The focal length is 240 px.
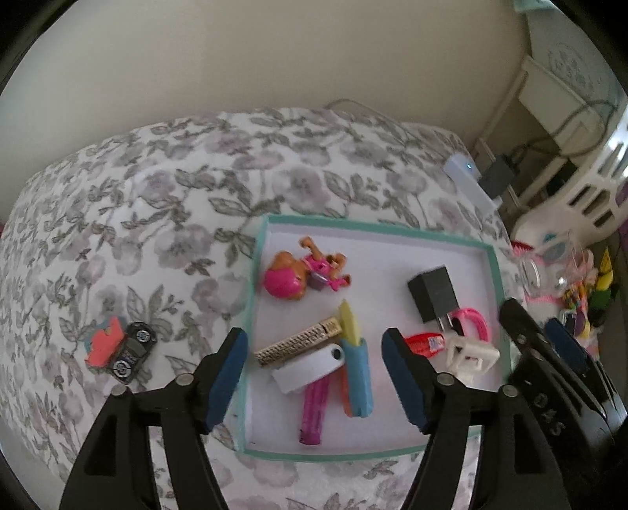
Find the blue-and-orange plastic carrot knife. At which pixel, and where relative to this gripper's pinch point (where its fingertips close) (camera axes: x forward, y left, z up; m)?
[355, 376], offset (0.047, -0.034, -0.051)

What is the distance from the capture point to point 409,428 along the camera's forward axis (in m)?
0.194

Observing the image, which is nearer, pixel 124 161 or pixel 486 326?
pixel 486 326

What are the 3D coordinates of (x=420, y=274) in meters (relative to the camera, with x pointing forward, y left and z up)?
(0.226, -0.108, -0.005)

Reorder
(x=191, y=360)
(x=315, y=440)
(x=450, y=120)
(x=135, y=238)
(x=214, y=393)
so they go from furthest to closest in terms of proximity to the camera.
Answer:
(x=450, y=120), (x=135, y=238), (x=191, y=360), (x=315, y=440), (x=214, y=393)

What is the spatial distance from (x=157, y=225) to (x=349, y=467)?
35.4 cm

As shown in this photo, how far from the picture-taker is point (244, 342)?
0.110 m

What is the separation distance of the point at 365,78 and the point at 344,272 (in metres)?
0.376

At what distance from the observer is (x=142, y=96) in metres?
0.300

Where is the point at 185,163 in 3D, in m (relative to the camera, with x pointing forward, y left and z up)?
(0.302, 0.193, 0.161)

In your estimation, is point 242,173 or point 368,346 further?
point 242,173

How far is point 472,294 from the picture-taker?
0.846 feet

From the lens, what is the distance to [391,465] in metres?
0.178

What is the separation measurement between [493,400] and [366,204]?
26.8cm

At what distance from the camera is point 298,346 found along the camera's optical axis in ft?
0.663

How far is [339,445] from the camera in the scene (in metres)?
0.186

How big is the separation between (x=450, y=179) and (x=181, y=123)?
494 mm

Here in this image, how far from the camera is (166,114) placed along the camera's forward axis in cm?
35.6
